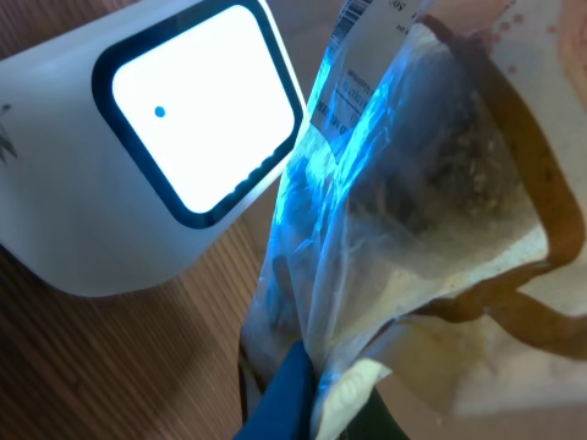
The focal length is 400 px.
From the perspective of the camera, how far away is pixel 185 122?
14.9cm

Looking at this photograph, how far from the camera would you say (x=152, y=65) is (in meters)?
0.138

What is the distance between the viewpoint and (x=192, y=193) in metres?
0.155

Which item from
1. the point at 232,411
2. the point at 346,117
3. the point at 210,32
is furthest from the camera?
the point at 232,411

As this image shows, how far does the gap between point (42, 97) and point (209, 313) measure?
16.6cm

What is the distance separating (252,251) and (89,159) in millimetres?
177

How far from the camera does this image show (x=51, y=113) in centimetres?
12.1

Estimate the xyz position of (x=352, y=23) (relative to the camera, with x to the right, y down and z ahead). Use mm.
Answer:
(16, -52, 104)

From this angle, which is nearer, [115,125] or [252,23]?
[115,125]

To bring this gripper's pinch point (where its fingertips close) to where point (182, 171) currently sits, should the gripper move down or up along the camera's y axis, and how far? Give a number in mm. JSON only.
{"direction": "up", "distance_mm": 52}

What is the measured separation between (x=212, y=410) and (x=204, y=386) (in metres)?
0.016

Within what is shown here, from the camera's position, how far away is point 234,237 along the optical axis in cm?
28.1

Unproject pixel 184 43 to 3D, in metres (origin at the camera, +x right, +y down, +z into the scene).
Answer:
(-0.039, -0.063, 0.145)

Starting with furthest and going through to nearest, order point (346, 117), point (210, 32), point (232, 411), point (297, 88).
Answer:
point (232, 411) → point (297, 88) → point (210, 32) → point (346, 117)

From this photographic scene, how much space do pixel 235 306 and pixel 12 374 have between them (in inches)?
5.32

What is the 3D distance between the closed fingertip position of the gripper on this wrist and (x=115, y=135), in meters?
0.097

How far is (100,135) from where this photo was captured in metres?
0.129

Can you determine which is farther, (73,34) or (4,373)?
(4,373)

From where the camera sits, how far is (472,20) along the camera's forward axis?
7.3 cm

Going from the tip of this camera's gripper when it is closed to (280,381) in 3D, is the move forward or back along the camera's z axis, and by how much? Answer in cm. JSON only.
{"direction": "back", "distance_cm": 2.3}

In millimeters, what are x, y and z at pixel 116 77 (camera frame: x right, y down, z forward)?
(-56, -45, 130)

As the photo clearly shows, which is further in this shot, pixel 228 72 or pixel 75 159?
pixel 228 72

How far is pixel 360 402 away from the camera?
63mm

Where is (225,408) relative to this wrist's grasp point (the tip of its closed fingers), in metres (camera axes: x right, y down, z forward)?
(-0.051, 0.086, 0.163)

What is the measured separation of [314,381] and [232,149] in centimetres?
11.2

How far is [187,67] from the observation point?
14.7cm

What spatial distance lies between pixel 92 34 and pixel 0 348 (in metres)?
0.118
